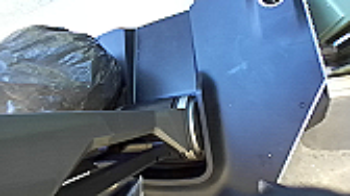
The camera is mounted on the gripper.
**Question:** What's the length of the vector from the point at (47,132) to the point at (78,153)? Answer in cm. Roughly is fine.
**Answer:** 3

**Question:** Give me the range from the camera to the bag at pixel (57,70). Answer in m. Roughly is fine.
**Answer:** 0.34

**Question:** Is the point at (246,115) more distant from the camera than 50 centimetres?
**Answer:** No

